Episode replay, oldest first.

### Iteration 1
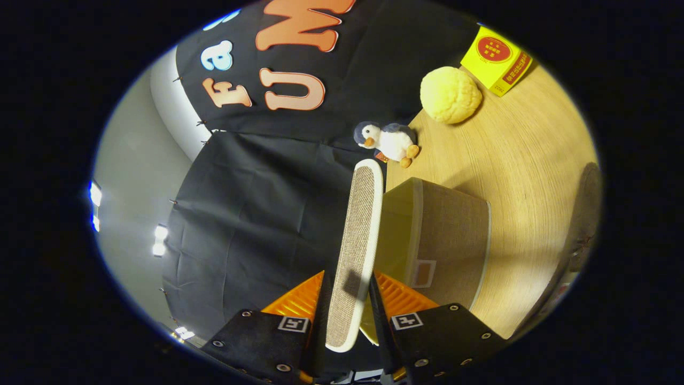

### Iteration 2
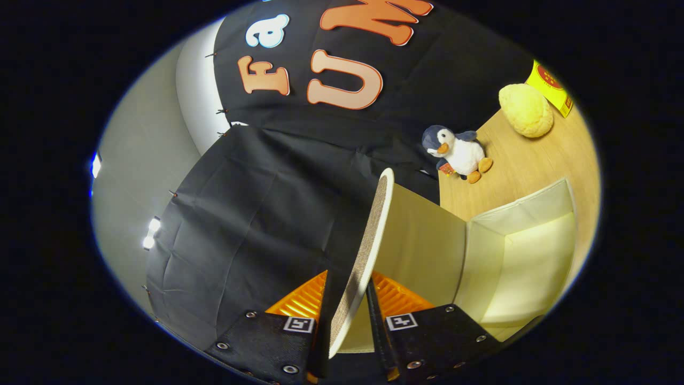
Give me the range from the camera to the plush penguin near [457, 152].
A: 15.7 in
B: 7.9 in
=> A
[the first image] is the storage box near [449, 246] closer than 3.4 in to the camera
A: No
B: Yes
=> A
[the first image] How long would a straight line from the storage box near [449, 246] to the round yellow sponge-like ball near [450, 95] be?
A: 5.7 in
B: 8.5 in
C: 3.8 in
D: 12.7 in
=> D
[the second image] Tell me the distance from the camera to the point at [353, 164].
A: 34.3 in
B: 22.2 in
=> A
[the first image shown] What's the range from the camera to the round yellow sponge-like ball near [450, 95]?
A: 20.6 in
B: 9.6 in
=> B
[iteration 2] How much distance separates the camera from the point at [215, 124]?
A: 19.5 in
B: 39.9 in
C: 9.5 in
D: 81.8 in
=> B
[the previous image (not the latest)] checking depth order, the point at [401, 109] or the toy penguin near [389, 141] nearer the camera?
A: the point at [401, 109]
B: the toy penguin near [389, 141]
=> B
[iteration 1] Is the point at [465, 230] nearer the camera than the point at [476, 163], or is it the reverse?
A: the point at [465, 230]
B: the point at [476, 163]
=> A
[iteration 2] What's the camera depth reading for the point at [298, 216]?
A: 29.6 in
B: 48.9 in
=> A
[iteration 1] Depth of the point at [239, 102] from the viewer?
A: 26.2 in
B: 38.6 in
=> A
